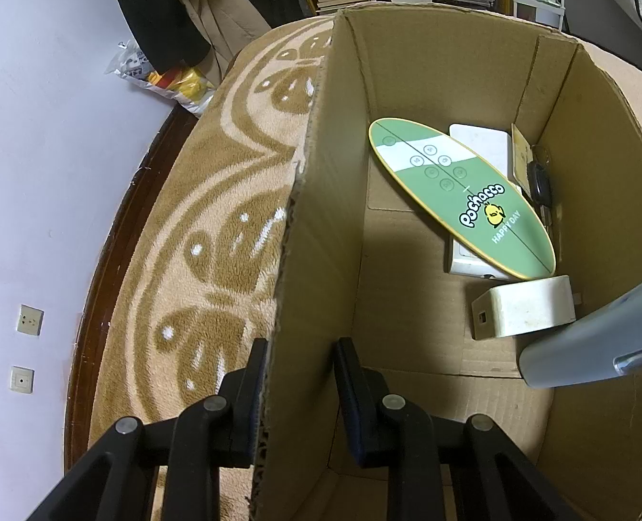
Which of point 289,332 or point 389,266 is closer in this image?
point 289,332

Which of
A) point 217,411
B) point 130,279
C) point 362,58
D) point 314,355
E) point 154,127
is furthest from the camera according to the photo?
point 154,127

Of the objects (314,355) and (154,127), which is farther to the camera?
(154,127)

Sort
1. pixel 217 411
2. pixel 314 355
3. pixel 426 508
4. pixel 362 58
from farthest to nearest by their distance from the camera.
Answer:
pixel 362 58, pixel 314 355, pixel 217 411, pixel 426 508

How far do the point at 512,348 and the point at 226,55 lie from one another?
1.090 metres

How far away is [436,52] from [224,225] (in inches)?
8.22

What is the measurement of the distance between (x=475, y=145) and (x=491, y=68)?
5.5 centimetres

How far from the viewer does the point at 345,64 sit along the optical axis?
0.119m

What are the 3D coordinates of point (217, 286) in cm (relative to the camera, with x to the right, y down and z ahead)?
(-8.2, 2.0, 22.4)

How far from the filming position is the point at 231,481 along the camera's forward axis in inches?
6.17

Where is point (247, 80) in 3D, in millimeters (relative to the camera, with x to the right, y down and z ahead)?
(-93, -240, 330)

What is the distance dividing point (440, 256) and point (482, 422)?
117mm

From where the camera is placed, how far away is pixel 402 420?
6.9 centimetres

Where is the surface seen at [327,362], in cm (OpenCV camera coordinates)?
(0.3, 4.2, 11.8)

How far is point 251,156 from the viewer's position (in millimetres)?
264

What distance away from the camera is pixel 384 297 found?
0.562 ft

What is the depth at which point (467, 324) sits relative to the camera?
0.153 meters

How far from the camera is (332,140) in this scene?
0.103 meters

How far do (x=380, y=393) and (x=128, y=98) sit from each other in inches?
45.70

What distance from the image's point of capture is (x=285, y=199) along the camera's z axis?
229 mm

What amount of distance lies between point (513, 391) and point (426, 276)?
90mm

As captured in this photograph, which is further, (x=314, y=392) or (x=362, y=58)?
(x=362, y=58)

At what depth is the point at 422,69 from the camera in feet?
0.465
